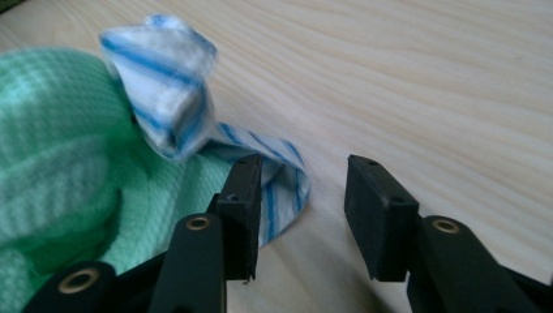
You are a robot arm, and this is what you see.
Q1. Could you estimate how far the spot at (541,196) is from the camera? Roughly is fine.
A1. 10 centimeters

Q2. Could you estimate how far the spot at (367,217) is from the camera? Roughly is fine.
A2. 8 centimeters

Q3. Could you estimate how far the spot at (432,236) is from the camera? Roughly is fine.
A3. 6 centimeters

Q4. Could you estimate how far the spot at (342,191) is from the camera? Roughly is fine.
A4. 12 centimeters

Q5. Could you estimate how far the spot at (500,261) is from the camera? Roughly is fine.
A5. 10 centimeters

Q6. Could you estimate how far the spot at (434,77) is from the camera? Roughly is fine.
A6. 14 centimeters

